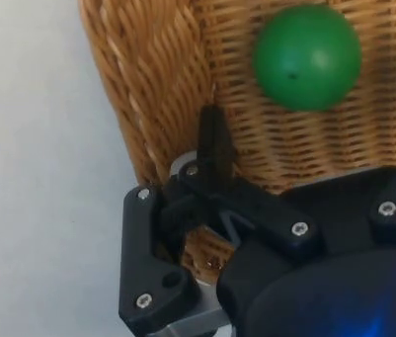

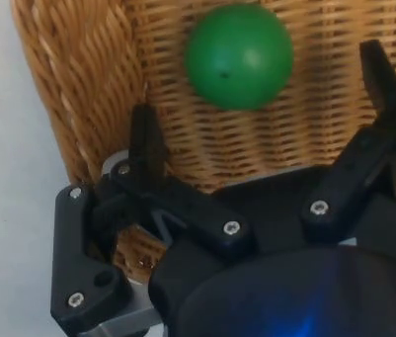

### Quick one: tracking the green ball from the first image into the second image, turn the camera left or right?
left

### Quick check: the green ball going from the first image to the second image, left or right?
left

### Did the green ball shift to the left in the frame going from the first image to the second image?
yes

